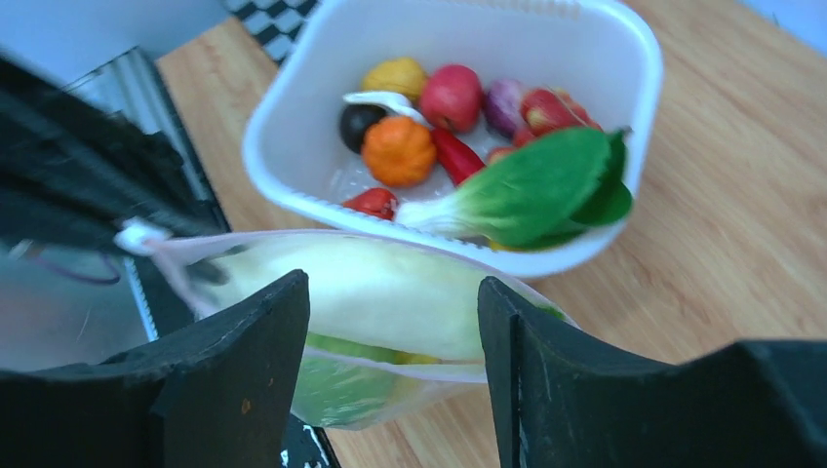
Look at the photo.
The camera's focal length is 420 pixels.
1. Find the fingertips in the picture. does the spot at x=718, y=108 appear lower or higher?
higher
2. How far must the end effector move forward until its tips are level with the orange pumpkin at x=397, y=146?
27.5 centimetres
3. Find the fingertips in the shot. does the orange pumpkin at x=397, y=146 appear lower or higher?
higher
